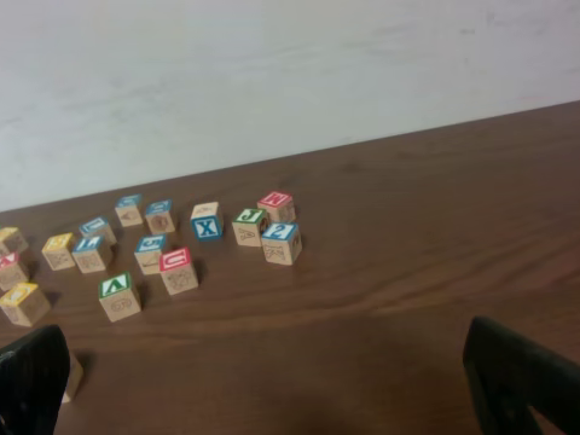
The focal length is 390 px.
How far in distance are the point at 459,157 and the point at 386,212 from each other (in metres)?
0.155

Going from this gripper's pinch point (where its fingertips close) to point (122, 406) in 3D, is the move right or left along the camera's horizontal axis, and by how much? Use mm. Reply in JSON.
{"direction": "left", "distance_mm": 116}

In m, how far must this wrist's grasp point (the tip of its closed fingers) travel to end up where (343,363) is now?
0.208

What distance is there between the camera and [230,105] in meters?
0.574

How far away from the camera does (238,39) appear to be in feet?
1.736

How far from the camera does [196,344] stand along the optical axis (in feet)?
1.048

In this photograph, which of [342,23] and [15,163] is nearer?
[342,23]

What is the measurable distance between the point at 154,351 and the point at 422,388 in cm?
20.8

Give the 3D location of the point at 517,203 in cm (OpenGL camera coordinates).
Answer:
(23.1, 1.4, -41.7)

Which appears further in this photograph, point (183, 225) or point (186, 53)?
point (186, 53)

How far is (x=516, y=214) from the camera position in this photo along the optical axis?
15.81 inches

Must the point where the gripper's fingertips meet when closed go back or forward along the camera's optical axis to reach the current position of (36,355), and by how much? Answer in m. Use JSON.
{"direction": "back", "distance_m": 0.017}

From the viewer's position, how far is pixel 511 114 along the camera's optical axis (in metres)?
0.608

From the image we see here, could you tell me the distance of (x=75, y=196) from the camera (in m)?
0.629

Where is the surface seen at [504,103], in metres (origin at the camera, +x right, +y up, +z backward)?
(0.319, 0.171, -0.609)

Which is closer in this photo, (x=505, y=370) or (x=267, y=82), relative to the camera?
(x=505, y=370)

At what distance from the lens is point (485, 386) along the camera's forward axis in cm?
9.1

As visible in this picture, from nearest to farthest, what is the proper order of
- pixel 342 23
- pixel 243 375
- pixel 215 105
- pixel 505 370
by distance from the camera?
pixel 505 370 → pixel 243 375 → pixel 342 23 → pixel 215 105

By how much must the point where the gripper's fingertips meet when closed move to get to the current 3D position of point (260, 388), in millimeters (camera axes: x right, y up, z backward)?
(-13, -87, -182)

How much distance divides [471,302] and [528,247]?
0.091 m

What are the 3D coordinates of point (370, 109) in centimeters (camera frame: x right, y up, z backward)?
(11.9, 16.2, -59.7)

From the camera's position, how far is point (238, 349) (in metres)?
0.310

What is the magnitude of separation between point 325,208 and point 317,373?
224 mm

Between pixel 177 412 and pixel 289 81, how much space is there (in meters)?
0.451

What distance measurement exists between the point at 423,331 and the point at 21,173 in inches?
24.90

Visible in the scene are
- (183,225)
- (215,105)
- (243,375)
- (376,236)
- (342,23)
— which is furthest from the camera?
(215,105)

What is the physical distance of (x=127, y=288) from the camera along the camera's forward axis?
349mm
